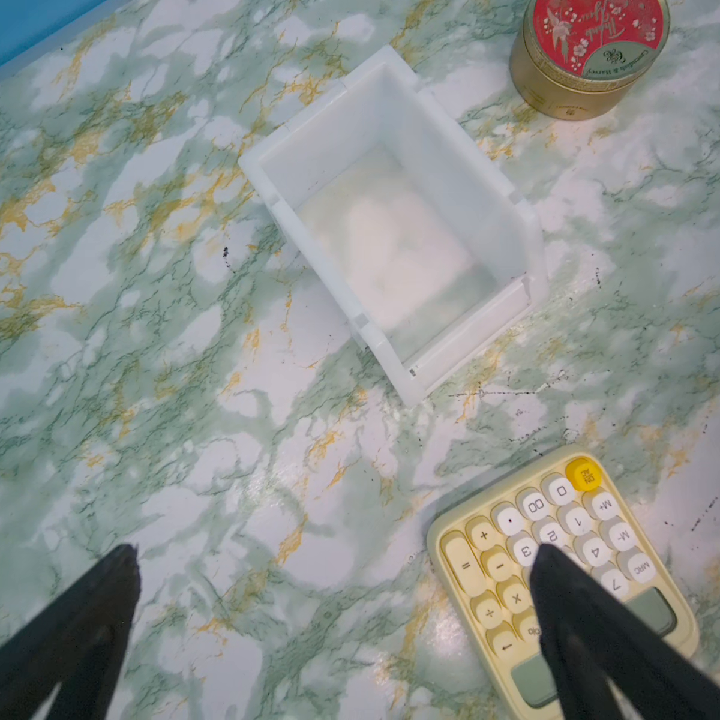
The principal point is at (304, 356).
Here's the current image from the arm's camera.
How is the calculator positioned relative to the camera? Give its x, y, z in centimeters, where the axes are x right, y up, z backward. (14.5, -10.0, -25.8)
